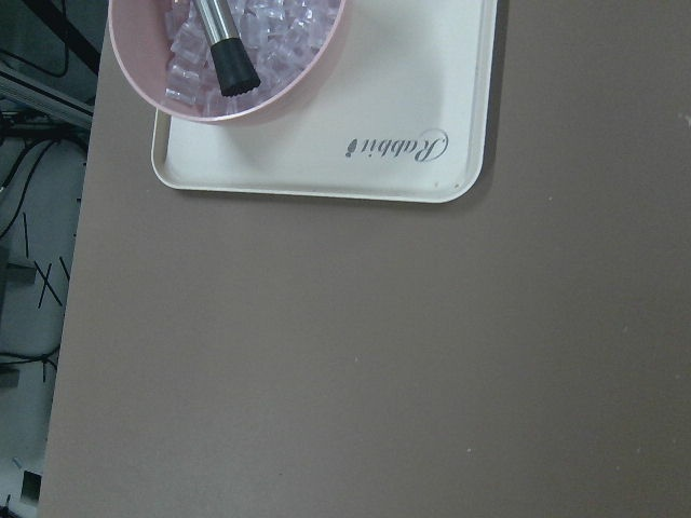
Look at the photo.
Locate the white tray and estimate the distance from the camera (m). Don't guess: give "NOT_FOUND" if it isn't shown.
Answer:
column 325, row 161, 0.446 m
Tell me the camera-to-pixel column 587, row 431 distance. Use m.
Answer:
~0.379 m
